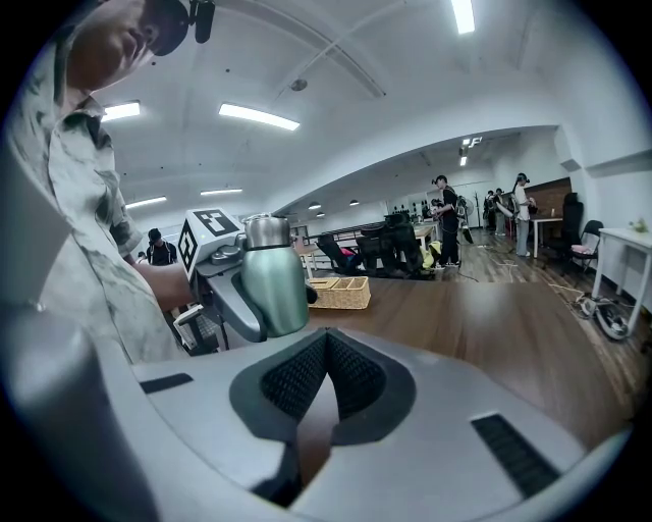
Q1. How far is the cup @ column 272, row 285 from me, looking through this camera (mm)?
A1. It's roughly 147mm from the lens.

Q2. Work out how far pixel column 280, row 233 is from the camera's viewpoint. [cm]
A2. About 15.9cm.

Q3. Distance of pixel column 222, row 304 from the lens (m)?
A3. Around 0.134m.

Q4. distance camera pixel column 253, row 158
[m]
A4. Roughly 3.885m from the viewpoint.

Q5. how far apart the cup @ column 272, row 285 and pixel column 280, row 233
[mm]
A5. Straight line: 55mm.

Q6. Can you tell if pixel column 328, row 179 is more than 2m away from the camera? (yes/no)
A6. yes

